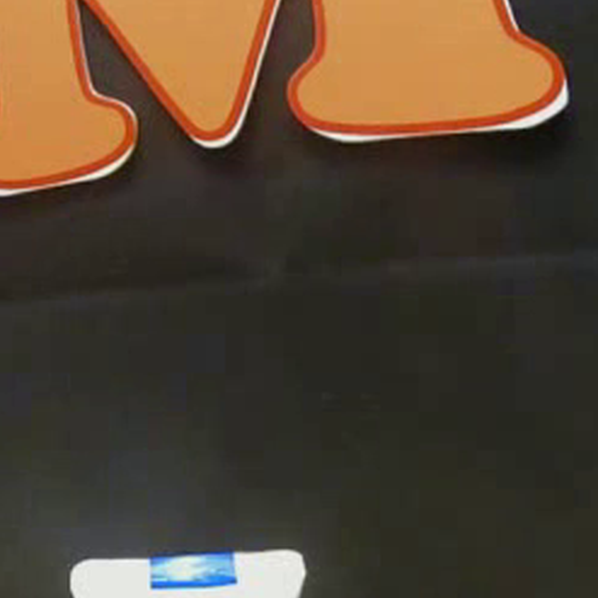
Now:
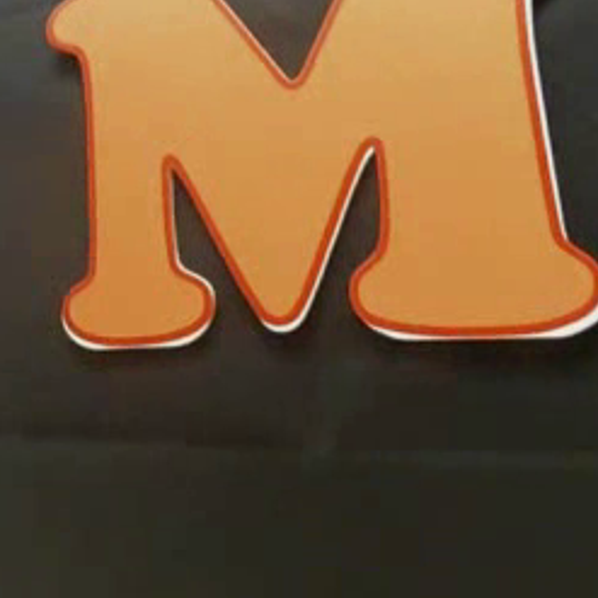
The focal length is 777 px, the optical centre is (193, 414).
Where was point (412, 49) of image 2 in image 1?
out of view
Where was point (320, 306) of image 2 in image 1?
[257, 115]
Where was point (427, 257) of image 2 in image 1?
[369, 56]
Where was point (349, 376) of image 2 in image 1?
[295, 194]
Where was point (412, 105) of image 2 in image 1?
out of view
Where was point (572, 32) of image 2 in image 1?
out of view
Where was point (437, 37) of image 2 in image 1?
out of view
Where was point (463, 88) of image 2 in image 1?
out of view
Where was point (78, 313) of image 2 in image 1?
out of view
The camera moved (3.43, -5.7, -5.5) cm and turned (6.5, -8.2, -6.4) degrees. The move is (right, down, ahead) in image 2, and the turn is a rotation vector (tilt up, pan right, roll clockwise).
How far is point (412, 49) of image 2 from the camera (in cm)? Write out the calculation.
In image 1: out of view, so can't triangulate
Estimated depth ~ 41.7 cm
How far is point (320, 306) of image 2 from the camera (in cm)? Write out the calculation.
In image 1: (257, 115)
Lens distortion: too large to triangulate
Estimated depth ~ 47.2 cm
